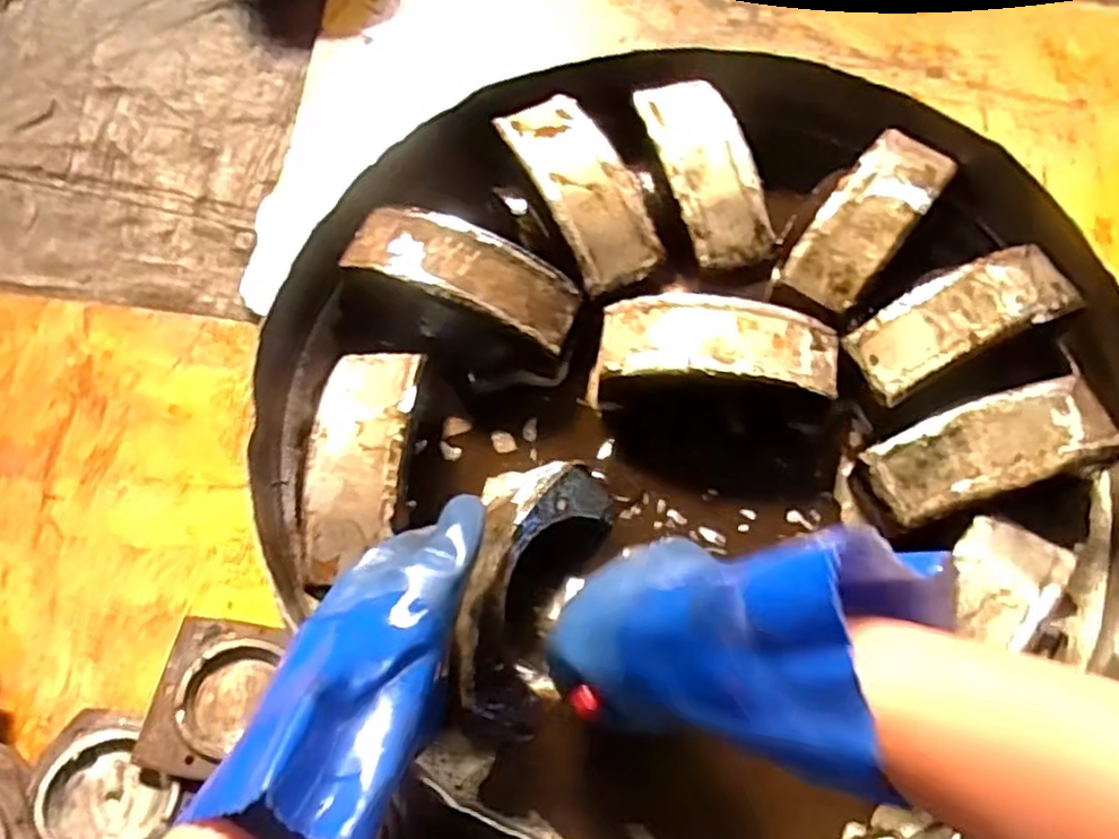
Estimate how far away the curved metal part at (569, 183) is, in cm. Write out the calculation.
Endpoints: (539, 103), (638, 282)
Actual size ≈ 15.0 cm
Apparent size = √((638 − 539)² + (282 − 103)²) = 205 px
Focal length ≈ 810 px
Depth = focal length × actual size / apparent size = 810 × 15.0 / 205 = 59.3 cm
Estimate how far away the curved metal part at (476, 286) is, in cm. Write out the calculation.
Endpoints: (358, 229), (575, 319)
Actual size ≈ 16.5 cm
Apparent size = √((575 − 358)² + (319 − 229)²) = 235 px
Depth = focal length × actual size / apparent size = 810 × 16.5 / 235 = 56.9 cm
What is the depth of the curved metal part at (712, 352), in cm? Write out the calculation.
Endpoints: (598, 348), (838, 343)
Actual size ≈ 16.8 cm
Apparent size = √((838 − 598)² + (348 − 343)²) = 240 px
Depth = focal length × actual size / apparent size = 810 × 16.8 / 240 = 56.7 cm
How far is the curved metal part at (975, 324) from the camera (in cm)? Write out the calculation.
Endpoints: (860, 370), (1056, 267)
Actual size ≈ 15.3 cm
Apparent size = √((1056 − 860)² + (370 − 267)²) = 221 px
Depth = focal length × actual size / apparent size = 810 × 15.3 / 221 = 56.1 cm
